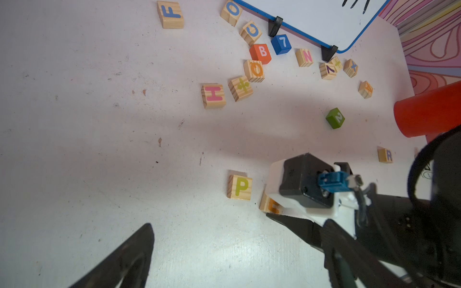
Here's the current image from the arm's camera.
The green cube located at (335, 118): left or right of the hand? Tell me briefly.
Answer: To line up with the green cube located at (335, 118), the gripper must shift right.
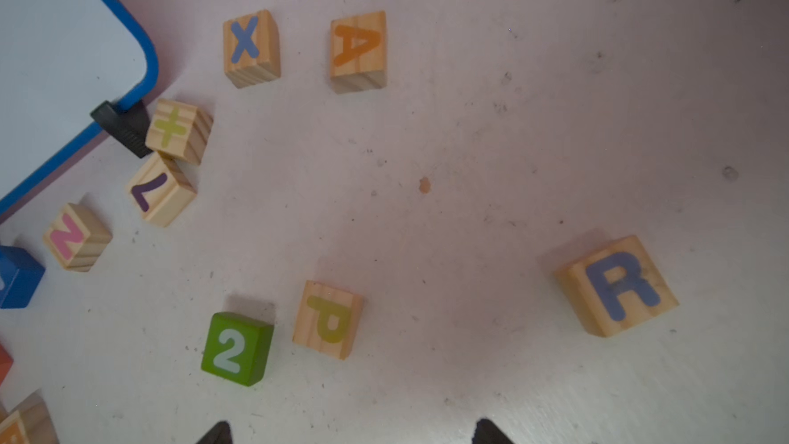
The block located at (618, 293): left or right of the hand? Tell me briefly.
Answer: To line up with the block located at (618, 293), the gripper must shift right.
